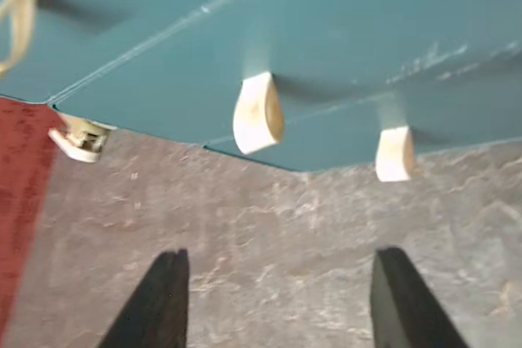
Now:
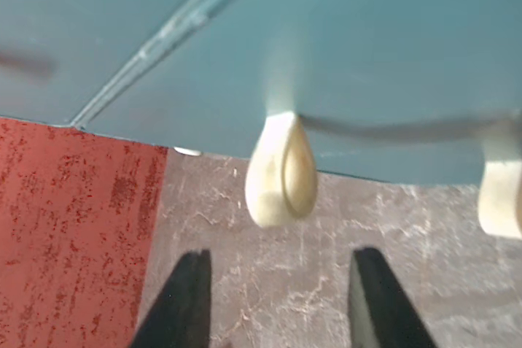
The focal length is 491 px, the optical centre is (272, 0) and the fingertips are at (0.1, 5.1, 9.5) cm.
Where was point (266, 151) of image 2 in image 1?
[250, 98]
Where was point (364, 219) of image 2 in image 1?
[262, 205]
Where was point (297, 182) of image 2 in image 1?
[273, 121]
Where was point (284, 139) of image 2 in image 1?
[264, 90]
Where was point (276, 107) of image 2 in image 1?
[253, 72]
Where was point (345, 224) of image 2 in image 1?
[244, 210]
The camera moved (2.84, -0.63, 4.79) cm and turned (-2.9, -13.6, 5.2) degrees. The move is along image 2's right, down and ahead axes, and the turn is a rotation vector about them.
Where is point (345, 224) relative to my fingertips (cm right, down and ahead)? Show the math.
Same point in image 1: (244, 210)
Lens distortion: small
With the camera's turn undone = (244, 210) rotated by (2.9, 13.6, -5.2) degrees = (379, 181)
Parallax in y = 181 − 224 = -43 px
Pixels from centre = 181 − 0 = 181 px
Depth = (focal length × move down − pixels from centre × move ahead) / parallax = (491 × (-0.63) − 181 × 4.79) / (-43) = (-309.33 − 866.99) / (-43) = -1176.32 / (-43) = 27.4 cm
Right of the camera ≈ 4.1 cm
Down from the camera ≈ 11.6 cm
From the fingertips = (right, down, depth) − fingertips = (4.1, 11.6, 27.4) − (0.1, 5.1, 9.5) = (4.0, 6.5, 17.9) cm
Between the fingers? no
